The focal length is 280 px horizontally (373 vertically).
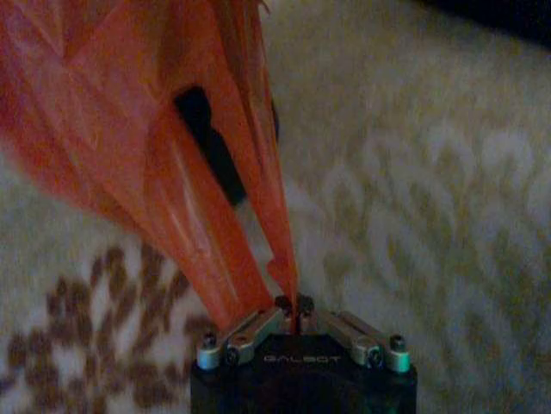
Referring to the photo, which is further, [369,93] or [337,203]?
[369,93]

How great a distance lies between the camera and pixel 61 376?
25.3 centimetres

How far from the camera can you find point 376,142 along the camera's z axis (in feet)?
1.074

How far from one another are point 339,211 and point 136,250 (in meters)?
0.218

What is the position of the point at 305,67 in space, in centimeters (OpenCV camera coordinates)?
(3.8, -16.2, 42.6)

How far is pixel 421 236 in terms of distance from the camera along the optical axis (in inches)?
10.63

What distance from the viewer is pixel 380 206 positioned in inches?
11.33

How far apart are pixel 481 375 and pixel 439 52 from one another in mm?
320

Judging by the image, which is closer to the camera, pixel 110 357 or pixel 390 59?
pixel 110 357

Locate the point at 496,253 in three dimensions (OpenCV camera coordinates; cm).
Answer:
(20.2, 3.0, 26.0)

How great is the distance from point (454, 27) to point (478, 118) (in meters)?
0.163

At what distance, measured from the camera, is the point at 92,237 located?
316 mm

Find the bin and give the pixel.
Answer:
(219, 159)

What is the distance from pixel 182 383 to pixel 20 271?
216mm

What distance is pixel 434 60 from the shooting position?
385mm

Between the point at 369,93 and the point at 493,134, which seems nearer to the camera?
the point at 493,134

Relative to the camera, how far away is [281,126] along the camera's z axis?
0.365 m

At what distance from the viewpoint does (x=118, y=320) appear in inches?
10.71
